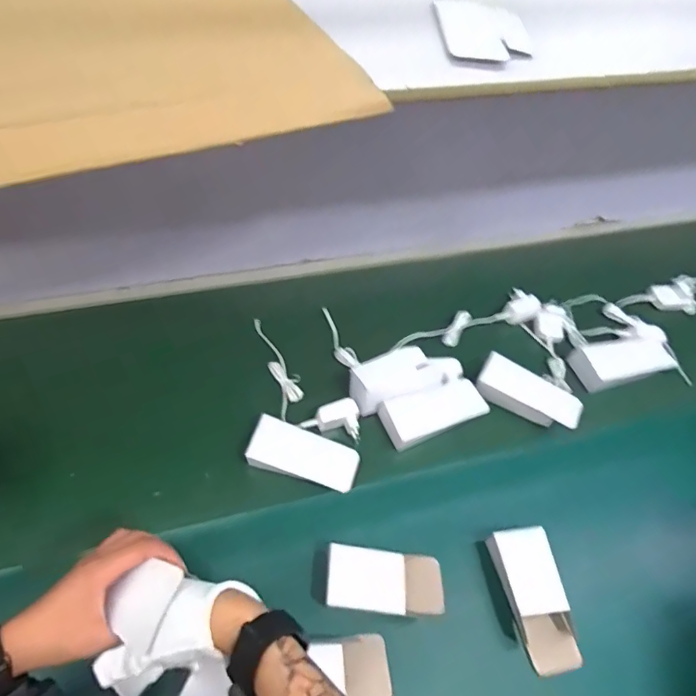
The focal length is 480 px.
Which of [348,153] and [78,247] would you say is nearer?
[348,153]

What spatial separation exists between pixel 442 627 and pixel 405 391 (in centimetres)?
29.8

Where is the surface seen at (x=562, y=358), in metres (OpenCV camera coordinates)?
(0.357, 0.014, 0.850)

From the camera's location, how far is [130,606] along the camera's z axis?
0.411m

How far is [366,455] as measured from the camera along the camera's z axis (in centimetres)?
72.1

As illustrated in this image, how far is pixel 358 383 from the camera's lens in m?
0.741

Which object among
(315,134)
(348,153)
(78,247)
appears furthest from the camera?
(78,247)

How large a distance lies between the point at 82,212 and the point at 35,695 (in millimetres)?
537

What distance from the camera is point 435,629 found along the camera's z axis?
2.053 ft

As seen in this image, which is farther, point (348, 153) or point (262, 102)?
point (348, 153)

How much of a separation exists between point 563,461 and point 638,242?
24.08 inches

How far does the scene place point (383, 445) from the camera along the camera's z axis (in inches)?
29.35

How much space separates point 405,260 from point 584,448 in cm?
44.7

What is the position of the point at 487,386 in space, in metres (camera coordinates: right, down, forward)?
(0.211, 0.055, 0.770)

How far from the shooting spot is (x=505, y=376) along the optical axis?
2.550 feet

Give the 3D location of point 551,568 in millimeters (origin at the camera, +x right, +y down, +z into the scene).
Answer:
(241, 261, 626)

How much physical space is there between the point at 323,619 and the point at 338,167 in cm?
58.8

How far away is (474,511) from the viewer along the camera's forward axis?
2.296ft

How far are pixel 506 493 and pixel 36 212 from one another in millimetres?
760

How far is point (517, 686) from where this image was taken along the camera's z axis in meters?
0.597

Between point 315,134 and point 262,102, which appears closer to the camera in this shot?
point 262,102

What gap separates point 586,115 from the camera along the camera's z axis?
753mm

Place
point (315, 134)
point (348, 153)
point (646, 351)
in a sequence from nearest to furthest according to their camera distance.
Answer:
point (315, 134) < point (348, 153) < point (646, 351)
